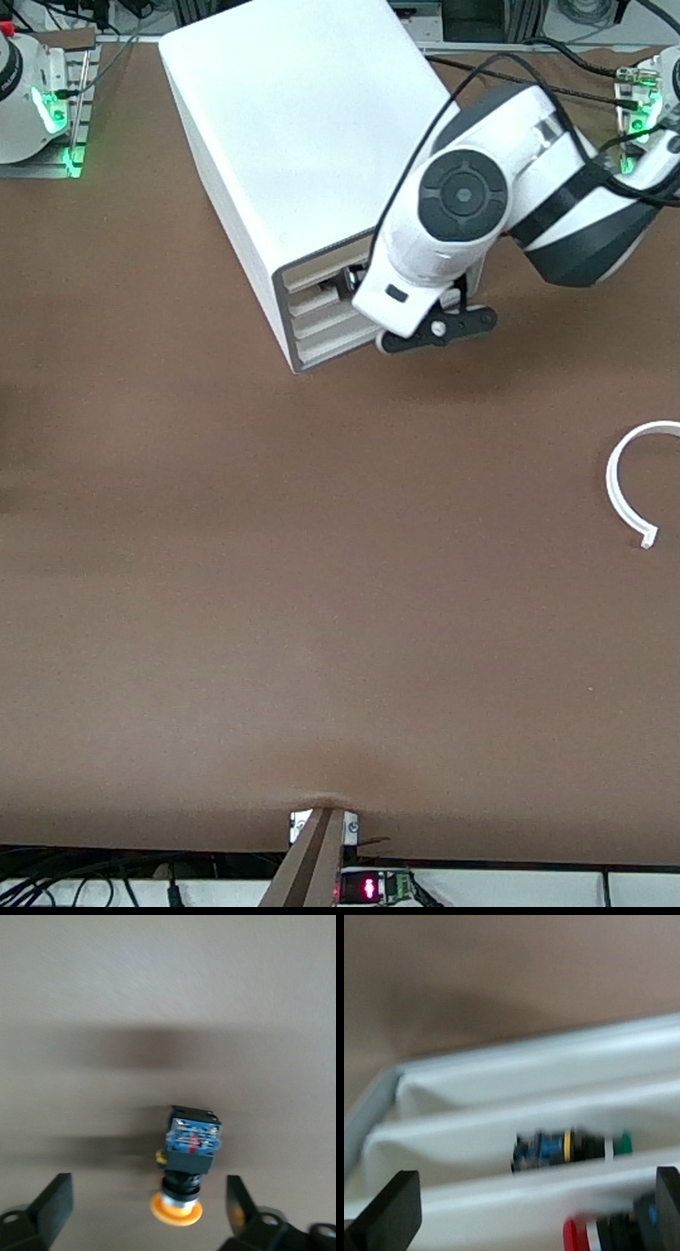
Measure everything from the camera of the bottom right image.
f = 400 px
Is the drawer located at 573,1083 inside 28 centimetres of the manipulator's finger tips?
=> Yep
